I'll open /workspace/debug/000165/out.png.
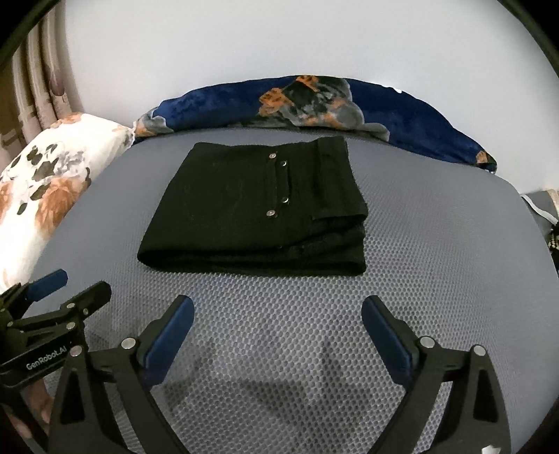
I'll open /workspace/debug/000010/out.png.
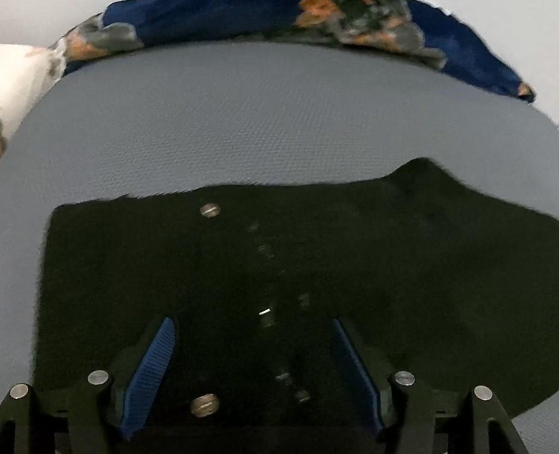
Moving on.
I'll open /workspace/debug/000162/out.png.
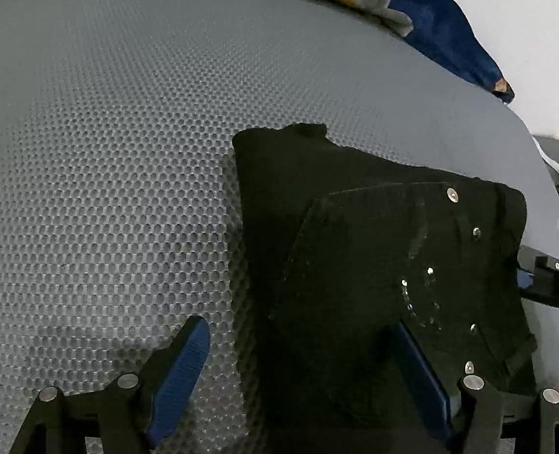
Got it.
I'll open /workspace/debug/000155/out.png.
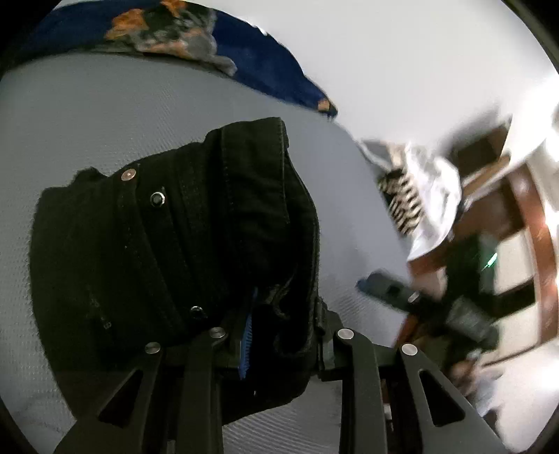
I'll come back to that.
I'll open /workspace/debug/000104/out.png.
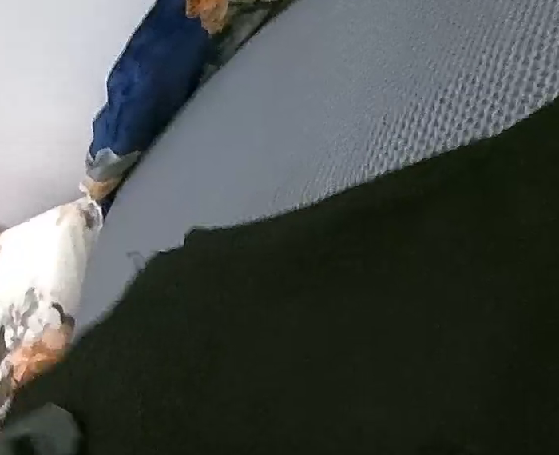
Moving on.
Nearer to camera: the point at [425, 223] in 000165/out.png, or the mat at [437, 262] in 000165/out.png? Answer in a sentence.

Of the point at [425, 223] in 000165/out.png and the mat at [437, 262] in 000165/out.png, the shallower in depth is the mat at [437, 262] in 000165/out.png.

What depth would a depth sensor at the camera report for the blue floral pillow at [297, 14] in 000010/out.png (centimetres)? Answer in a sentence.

The blue floral pillow at [297, 14] in 000010/out.png appears at a camera distance of 37.8 centimetres.

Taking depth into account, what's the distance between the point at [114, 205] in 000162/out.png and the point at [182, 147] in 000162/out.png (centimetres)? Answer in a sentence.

The straight-line distance between the point at [114, 205] in 000162/out.png and the point at [182, 147] in 000162/out.png is 5.7 centimetres.

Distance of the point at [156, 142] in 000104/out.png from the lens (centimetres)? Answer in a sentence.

The estimated depth of the point at [156, 142] in 000104/out.png from the camera is 67.2 centimetres.

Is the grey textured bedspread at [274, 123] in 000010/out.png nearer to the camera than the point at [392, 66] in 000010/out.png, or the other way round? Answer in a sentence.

Comparing how far the point at [392, 66] in 000010/out.png and the grey textured bedspread at [274, 123] in 000010/out.png are from the camera, the nearer is the grey textured bedspread at [274, 123] in 000010/out.png.

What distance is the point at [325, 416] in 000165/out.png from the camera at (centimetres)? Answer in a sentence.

From the lens, the point at [325, 416] in 000165/out.png is about 13.4 centimetres away.

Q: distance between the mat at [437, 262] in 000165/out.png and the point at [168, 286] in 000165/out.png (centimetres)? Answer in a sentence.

The direct distance between the mat at [437, 262] in 000165/out.png and the point at [168, 286] in 000165/out.png works out to 32.7 centimetres.

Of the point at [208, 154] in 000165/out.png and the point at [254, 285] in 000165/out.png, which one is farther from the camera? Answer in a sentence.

Seen from the camera, of the point at [254, 285] in 000165/out.png and the point at [208, 154] in 000165/out.png the further one is the point at [208, 154] in 000165/out.png.

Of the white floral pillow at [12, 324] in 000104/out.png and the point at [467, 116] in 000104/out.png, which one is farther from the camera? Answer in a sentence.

Of the point at [467, 116] in 000104/out.png and the white floral pillow at [12, 324] in 000104/out.png, the one farther from the camera is the white floral pillow at [12, 324] in 000104/out.png.

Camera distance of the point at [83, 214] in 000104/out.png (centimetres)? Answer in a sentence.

The camera's distance to the point at [83, 214] in 000104/out.png comes out to 81.2 centimetres.

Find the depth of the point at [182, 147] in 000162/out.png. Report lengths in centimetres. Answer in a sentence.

The depth of the point at [182, 147] in 000162/out.png is 18.3 centimetres.

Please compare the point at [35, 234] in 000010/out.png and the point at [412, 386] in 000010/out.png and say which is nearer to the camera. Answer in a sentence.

Between the point at [35, 234] in 000010/out.png and the point at [412, 386] in 000010/out.png, the lens is nearest to the point at [412, 386] in 000010/out.png.

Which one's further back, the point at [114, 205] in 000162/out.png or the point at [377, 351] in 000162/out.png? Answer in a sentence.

Of the point at [114, 205] in 000162/out.png and the point at [377, 351] in 000162/out.png, the camera is farther from the point at [114, 205] in 000162/out.png.

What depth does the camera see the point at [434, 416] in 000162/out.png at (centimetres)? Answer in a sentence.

Relative to the camera, the point at [434, 416] in 000162/out.png sits at a depth of 6.0 centimetres.

